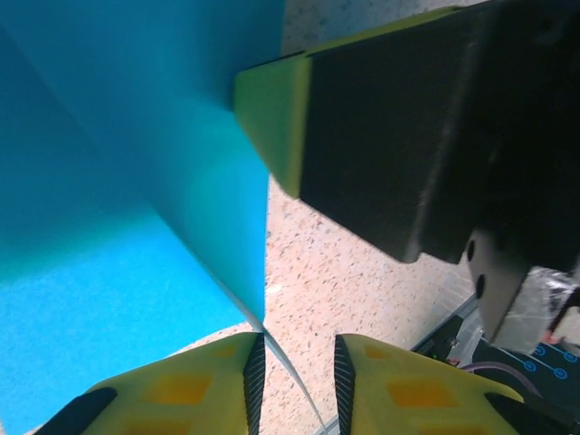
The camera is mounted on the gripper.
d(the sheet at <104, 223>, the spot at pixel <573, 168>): 111 mm.
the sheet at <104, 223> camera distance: 104 mm.
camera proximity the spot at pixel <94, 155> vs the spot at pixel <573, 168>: The spot at pixel <573, 168>.
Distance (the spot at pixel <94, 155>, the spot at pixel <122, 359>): 72 mm.
